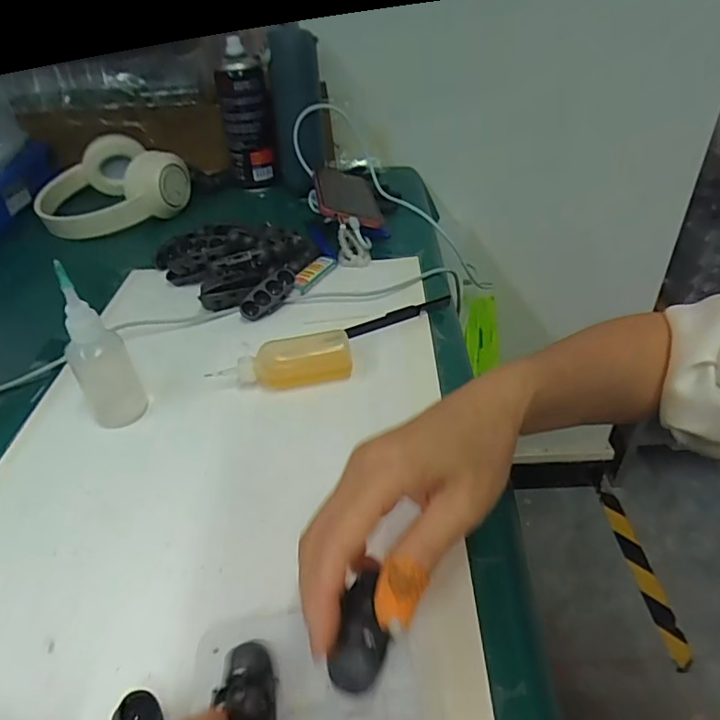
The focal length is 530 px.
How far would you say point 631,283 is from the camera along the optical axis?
1252mm

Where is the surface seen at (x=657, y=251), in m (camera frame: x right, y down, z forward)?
(0.654, -0.239, 1.155)

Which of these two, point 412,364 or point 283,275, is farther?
point 283,275

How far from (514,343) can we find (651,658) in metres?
0.698

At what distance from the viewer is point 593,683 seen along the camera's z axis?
965 mm

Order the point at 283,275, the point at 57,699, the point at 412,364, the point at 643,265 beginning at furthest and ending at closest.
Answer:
the point at 643,265
the point at 283,275
the point at 412,364
the point at 57,699

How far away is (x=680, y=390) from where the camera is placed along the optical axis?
0.326m

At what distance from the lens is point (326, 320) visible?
490 millimetres

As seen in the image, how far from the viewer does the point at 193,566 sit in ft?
1.005

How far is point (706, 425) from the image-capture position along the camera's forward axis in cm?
32.8

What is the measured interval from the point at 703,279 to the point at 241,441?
2.960 feet

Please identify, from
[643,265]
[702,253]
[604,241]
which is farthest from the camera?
[643,265]

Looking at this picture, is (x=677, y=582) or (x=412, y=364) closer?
(x=412, y=364)

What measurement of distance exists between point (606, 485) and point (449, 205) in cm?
84.7

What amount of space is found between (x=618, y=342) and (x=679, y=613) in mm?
1038

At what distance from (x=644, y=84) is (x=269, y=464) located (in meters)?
0.793

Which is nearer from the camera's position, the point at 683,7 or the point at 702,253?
the point at 683,7

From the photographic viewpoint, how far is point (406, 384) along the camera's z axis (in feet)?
1.420

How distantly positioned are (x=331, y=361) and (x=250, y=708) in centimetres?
24.4

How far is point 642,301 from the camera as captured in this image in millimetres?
1307

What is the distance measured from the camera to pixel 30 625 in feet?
0.927

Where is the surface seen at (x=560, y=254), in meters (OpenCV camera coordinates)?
(0.414, -0.217, 1.083)

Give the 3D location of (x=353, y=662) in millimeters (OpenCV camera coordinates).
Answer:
(-3, 113, 195)
